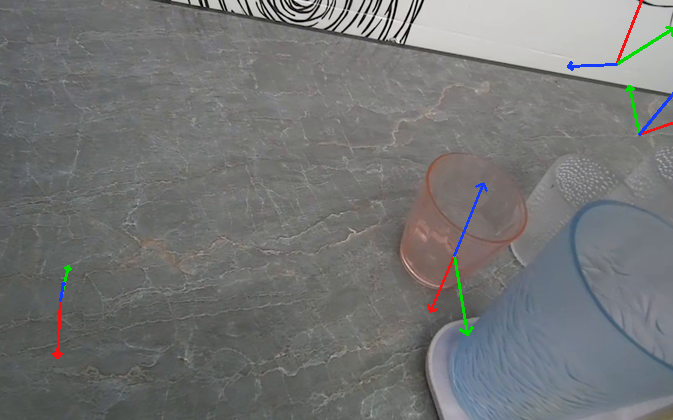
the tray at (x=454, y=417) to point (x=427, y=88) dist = 34 cm
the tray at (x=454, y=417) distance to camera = 27 cm
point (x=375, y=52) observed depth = 50 cm
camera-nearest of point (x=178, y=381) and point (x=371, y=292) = Point (x=178, y=381)
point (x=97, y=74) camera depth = 37 cm
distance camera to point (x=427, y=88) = 48 cm
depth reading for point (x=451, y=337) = 29 cm
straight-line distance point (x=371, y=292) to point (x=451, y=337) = 6 cm
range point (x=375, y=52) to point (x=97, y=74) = 29 cm
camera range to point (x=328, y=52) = 47 cm
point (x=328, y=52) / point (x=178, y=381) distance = 36 cm
